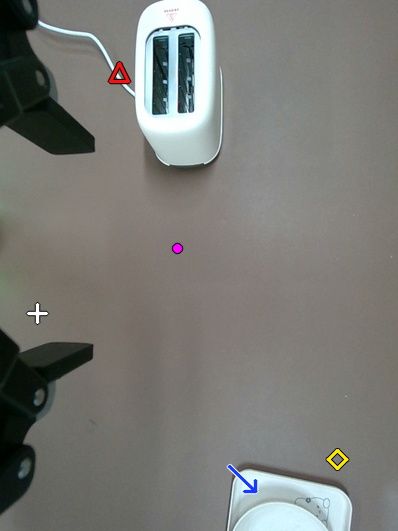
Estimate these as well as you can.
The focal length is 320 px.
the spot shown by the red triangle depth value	26.9 in
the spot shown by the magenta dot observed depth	25.9 in
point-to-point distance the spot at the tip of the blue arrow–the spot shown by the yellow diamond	6.7 in
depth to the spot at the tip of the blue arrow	24.4 in
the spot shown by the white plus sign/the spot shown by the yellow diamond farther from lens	the spot shown by the white plus sign
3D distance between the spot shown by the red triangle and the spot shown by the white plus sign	21.5 in
